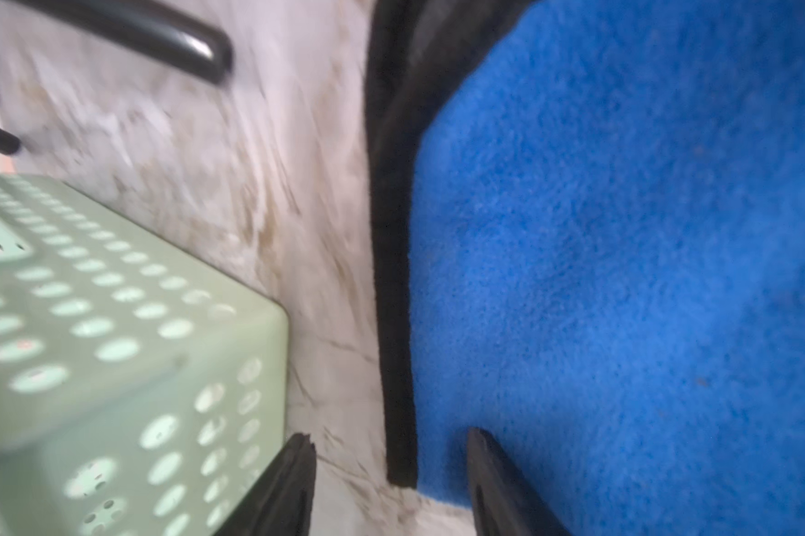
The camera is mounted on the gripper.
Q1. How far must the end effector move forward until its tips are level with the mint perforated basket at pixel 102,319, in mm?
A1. About 17 millimetres along the axis.

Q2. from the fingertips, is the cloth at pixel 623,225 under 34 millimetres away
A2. no

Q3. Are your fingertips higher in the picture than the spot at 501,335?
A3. No.

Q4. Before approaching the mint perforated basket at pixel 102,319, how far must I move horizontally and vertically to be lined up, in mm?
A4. Correction is 91 millimetres left and 32 millimetres up.

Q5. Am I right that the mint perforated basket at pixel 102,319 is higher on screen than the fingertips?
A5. Yes.

